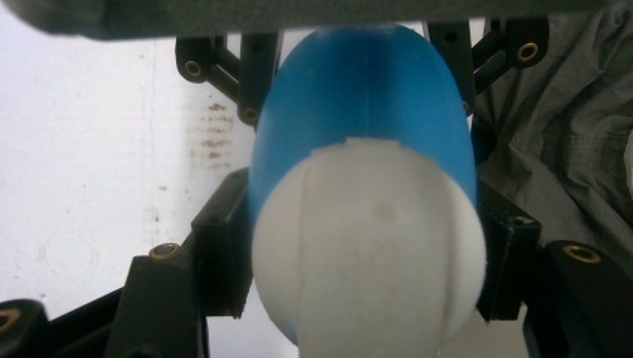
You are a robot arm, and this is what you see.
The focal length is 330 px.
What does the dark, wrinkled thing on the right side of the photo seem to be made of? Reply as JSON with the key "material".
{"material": "fabric"}

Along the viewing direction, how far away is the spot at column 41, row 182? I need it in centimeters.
Roughly 31.6 cm

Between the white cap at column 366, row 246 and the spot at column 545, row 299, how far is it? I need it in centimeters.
Roughly 4.6 cm

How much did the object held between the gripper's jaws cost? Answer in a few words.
Can't tell from the photo.

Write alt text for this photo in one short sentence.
A black robotic gripper holds a blue container with a white cap above a marked white surface.

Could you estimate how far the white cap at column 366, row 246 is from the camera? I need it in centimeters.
Roughly 5.3 cm

